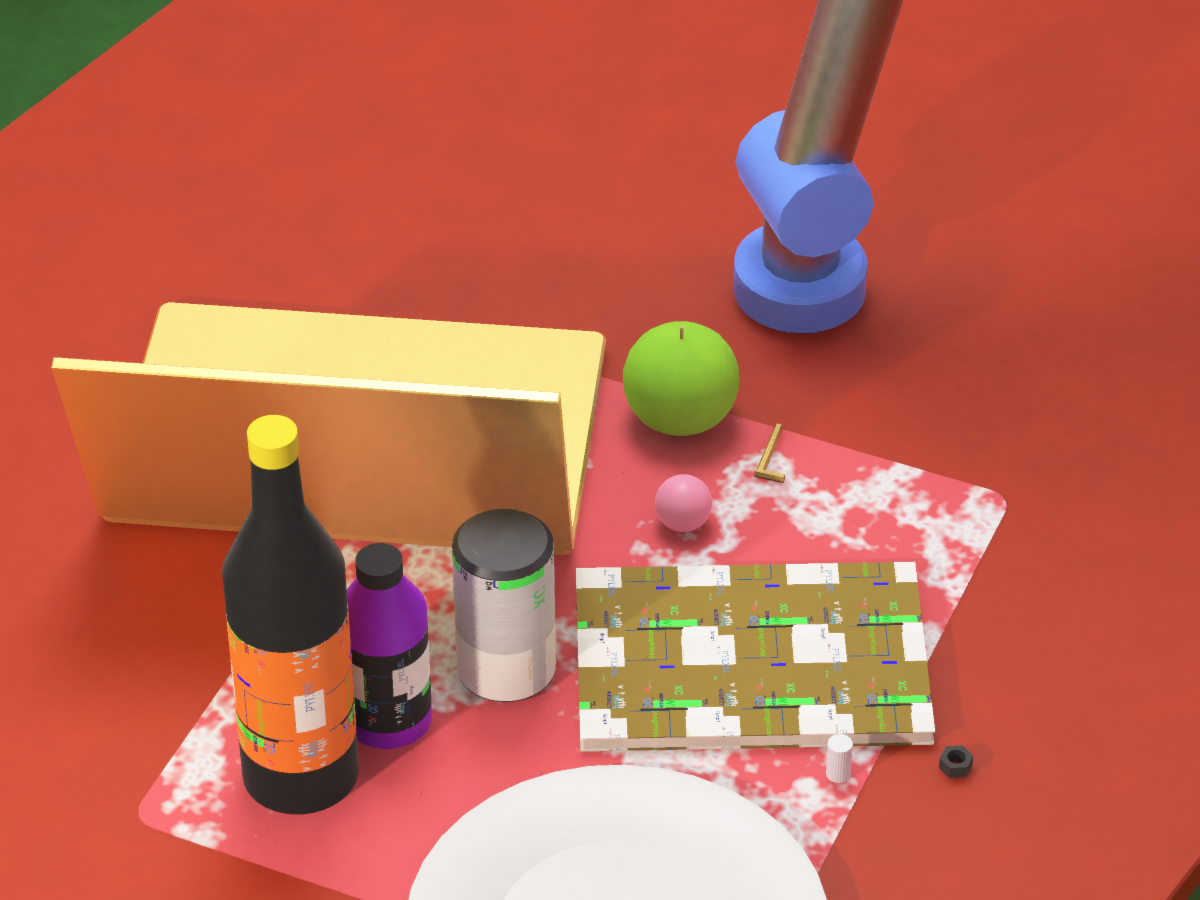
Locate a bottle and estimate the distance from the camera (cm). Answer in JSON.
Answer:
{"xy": [388, 651], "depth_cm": 245.5}

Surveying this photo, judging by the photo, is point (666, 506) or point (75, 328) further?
point (75, 328)

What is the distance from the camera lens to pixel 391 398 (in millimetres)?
2480

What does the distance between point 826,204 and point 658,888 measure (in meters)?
0.568

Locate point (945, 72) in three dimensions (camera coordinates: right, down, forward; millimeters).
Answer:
(274, -300, 3047)

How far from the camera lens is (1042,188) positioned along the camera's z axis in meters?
2.940

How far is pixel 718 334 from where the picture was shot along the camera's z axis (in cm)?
272.1

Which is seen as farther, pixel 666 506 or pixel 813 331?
pixel 813 331

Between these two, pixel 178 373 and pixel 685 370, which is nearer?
pixel 178 373

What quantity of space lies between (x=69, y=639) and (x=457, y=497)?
0.916 feet

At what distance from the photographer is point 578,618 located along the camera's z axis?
8.483ft

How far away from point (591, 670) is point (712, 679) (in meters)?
0.081

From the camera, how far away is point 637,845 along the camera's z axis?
245.0 centimetres

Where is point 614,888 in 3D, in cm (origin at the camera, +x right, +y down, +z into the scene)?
(0.9, 27.7, 242.3)

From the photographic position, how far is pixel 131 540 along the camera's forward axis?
2.662 meters

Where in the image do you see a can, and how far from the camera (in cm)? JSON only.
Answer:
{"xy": [504, 604], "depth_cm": 247.9}

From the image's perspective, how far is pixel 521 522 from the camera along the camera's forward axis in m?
2.497

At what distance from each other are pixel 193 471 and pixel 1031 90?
0.810m

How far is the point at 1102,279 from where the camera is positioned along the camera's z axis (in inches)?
112.67
